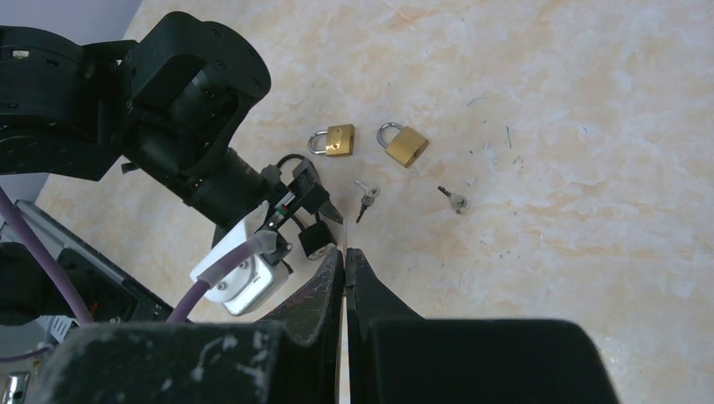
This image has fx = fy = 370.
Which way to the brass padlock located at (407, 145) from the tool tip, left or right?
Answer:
right
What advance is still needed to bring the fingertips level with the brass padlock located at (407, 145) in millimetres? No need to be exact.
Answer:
219 millimeters
